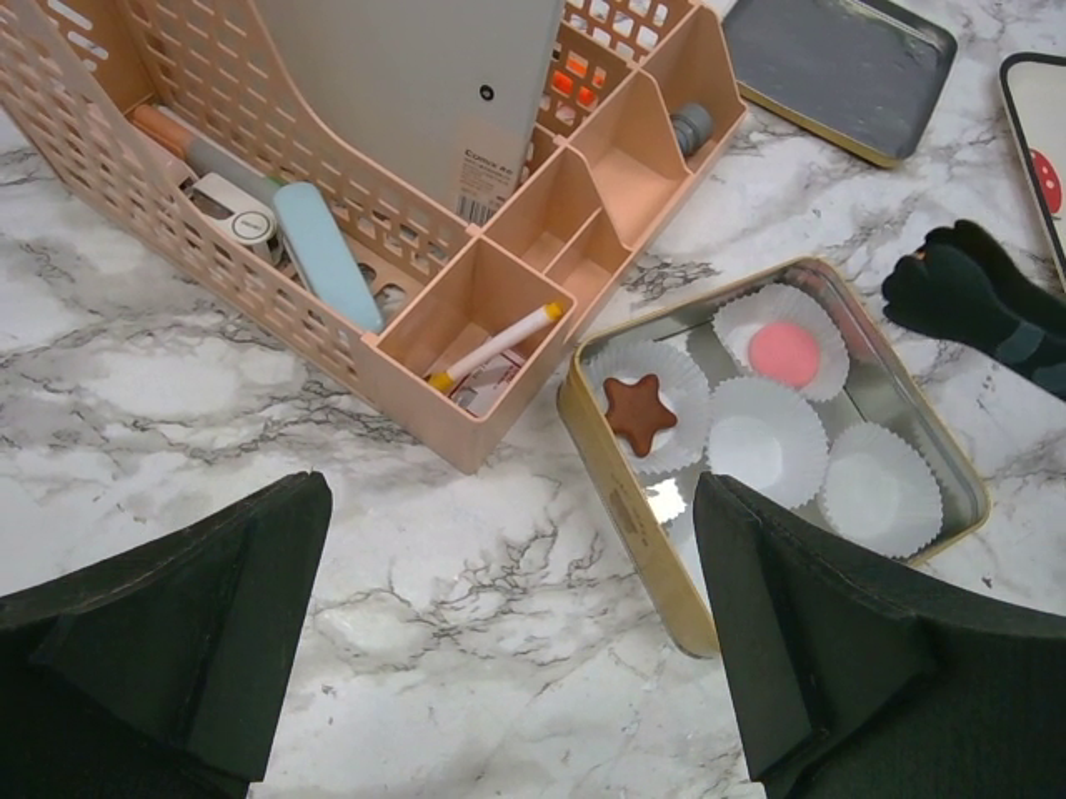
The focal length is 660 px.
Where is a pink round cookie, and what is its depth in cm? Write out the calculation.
Pixel: (782, 350)
Edges: (750, 338), (818, 365)
Apparent span = √((818 − 750)² + (365 − 338)²) = 73 px
Physical span ≈ 4.6 cm
Depth = focal length × physical span ÷ apparent span = 660 × 4.6 ÷ 73 = 41.6 cm
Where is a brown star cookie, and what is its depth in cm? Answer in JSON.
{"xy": [637, 411], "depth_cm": 38.6}
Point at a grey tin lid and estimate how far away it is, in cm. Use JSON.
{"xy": [833, 69], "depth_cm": 54.9}
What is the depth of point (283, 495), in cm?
12.5
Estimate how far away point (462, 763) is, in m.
0.320
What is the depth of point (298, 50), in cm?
35.3
